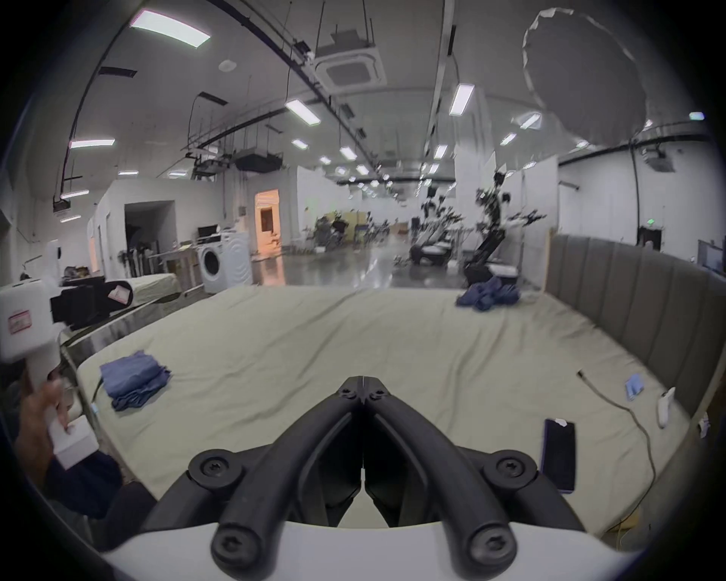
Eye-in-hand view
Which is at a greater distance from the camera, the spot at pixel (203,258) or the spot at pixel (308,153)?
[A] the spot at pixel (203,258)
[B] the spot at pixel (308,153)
B
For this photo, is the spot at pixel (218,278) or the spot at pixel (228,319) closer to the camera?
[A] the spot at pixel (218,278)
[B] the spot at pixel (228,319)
B
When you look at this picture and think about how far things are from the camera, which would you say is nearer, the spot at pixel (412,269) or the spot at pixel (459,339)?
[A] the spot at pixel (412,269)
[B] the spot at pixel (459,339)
B
